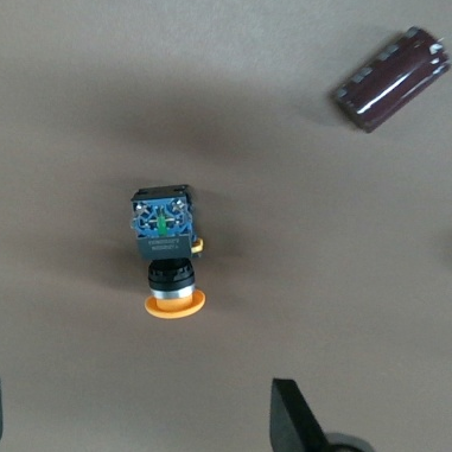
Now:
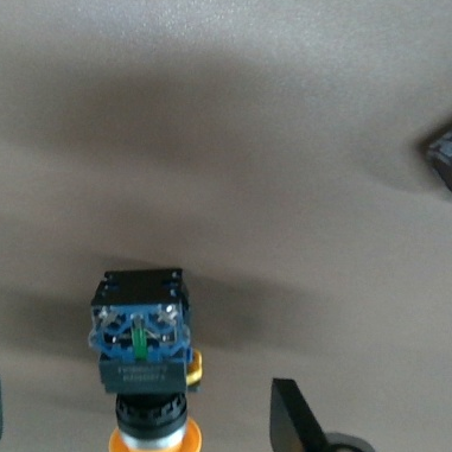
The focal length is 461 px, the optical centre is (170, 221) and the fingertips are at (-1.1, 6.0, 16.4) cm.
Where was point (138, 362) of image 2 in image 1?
[161, 236]
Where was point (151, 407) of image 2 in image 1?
[170, 269]
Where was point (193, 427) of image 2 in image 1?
[200, 292]
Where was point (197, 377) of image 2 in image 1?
[199, 249]
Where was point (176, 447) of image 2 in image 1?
[188, 298]
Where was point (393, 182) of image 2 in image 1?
[318, 119]
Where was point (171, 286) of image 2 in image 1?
[180, 191]
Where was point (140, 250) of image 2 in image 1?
[160, 174]
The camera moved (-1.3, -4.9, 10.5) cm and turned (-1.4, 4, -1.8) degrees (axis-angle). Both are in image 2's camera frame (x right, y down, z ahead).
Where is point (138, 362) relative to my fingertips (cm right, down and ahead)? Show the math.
In image 1: (161, 236)
Lens distortion: small
Corrected for the turn = (161, 236) rotated by (1.4, -4, 1.8) degrees = (128, 224)
Parallax in y = 224 - 362 = -138 px
Pixels from centre = 224 - 221 = 3 px
Depth = (focal length * move down - pixels from centre * move ahead) / parallax = (461 * (-4.9) - 3 * 10.5) / (-138) = (-2258.9 - 31.5) / (-138) = -2290.4 / (-138) = 16.6 cm
Right of the camera = (x - centre x) * depth / focal length = (138 - 170) * 16.6 / 461 = -1.2 cm
Down from the camera = (y - centre y) * depth / focal length = (362 - 221) * 16.6 / 461 = 5.1 cm
From the fingertips = (right, down, depth) - fingertips = (-1.2, 5.1, 16.6) - (-1.1, 6.0, 16.4) = (-0.1, -0.9, 0.2) cm
Would the fingertips close on that exact spot? yes
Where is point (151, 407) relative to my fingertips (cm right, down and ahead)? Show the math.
In image 1: (170, 269)
Lens distortion: small
Corrected for the turn = (170, 269) rotated by (1.4, -4, 1.8) degrees = (136, 257)
Parallax in y = 257 - 407 = -150 px
Pixels from centre = 257 - 221 = 36 px
Depth = (focal length * move down - pixels from centre * move ahead) / parallax = (461 * (-4.9) - 36 * 10.5) / (-150) = (-2258.9 - 378) / (-150) = -2636.9 / (-150) = 17.6 cm
Right of the camera = (x - centre x) * depth / focal length = (151 - 170) * 17.6 / 461 = -0.7 cm
Down from the camera = (y - centre y) * depth / focal length = (407 - 221) * 17.6 / 461 = 7.1 cm
From the fingertips = (right, down, depth) - fingertips = (-0.7, 7.1, 17.6) - (-1.1, 6.0, 16.4) = (0.4, 1.1, 1.2) cm
Would the fingertips close on that exact spot? maybe
